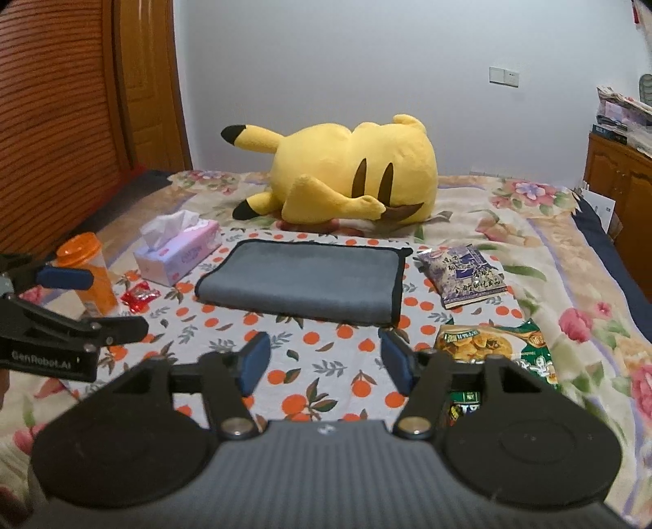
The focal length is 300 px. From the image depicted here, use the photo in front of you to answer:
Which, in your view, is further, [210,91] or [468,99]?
[210,91]

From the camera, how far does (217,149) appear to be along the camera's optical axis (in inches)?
72.69

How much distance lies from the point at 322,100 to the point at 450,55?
0.765 metres

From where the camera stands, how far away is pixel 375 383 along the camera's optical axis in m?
0.308

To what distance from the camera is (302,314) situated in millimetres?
403

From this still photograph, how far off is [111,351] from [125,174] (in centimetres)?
79.8

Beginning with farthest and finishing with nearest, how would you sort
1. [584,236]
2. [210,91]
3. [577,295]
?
[210,91], [584,236], [577,295]

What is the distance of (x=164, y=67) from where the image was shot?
55.75 inches

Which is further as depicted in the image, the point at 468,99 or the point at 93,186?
the point at 468,99

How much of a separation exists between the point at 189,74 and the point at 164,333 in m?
1.965

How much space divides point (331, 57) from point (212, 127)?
91.1cm

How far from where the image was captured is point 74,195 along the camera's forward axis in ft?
2.176

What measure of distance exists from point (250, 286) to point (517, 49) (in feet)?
5.723

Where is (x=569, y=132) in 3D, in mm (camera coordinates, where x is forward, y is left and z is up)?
(1173, -1382, 772)

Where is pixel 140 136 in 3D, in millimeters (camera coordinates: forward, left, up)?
(1406, 1104, 767)

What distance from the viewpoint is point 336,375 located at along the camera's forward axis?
0.320 metres

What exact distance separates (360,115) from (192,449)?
5.670ft

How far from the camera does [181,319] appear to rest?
15.97 inches

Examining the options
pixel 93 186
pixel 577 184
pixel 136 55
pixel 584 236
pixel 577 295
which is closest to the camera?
pixel 577 295

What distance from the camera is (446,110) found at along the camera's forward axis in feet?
4.512

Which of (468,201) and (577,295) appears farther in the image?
(468,201)

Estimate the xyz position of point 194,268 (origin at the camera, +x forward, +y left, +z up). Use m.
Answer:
(0.522, 0.246, -0.002)

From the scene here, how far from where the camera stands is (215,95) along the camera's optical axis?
163.1 cm
